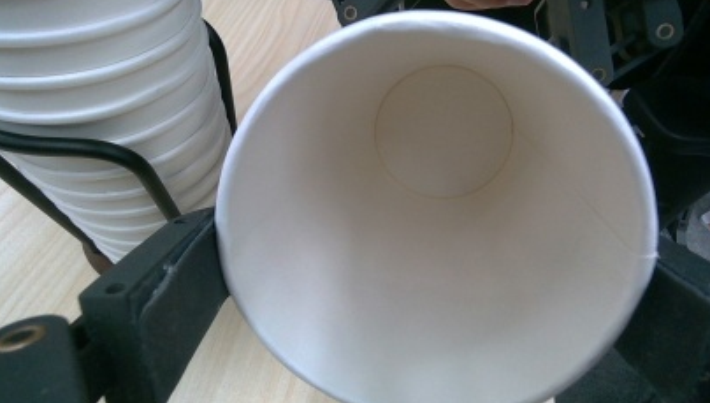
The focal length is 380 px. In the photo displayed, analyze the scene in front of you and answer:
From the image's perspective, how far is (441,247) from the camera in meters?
0.120

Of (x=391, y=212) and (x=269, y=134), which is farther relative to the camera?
(x=391, y=212)

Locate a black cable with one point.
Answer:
(90, 150)

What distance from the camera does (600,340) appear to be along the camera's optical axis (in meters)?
0.073

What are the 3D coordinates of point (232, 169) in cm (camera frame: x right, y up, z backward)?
(-2.4, 0.6, -7.5)

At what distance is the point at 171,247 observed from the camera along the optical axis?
7.1 cm

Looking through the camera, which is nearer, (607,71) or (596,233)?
(596,233)

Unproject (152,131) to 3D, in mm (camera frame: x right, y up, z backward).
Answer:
(-73, 25, -137)

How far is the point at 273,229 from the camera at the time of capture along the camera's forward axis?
0.305ft

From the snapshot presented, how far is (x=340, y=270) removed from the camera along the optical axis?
10.4cm

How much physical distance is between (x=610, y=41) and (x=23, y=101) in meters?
0.190

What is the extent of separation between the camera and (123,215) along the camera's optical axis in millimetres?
165

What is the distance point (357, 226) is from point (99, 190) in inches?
4.23

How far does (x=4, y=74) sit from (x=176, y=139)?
5.2 cm

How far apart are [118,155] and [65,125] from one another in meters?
0.017

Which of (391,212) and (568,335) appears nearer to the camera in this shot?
(568,335)

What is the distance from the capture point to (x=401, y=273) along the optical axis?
11.1 cm

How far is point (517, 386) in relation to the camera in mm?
80
